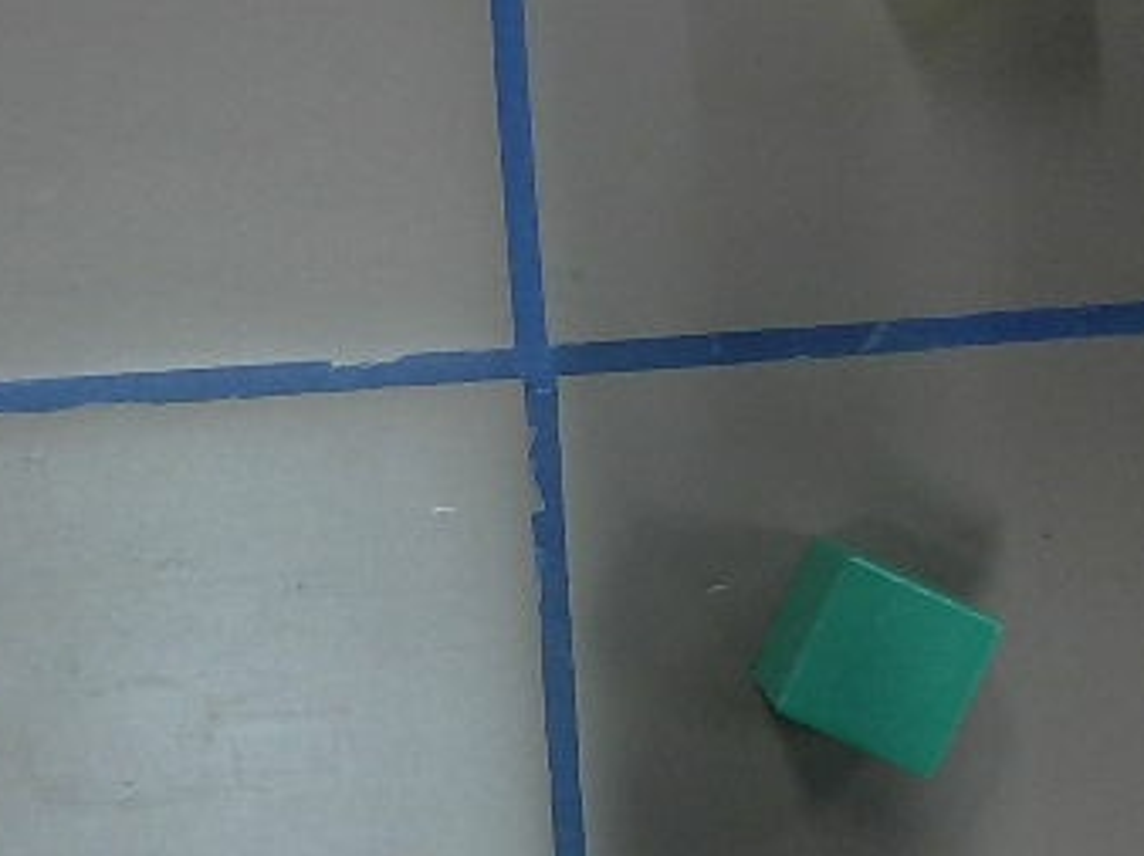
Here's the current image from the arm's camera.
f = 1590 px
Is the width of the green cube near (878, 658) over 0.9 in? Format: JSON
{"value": true}
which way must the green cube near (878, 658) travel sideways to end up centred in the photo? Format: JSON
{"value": "left"}
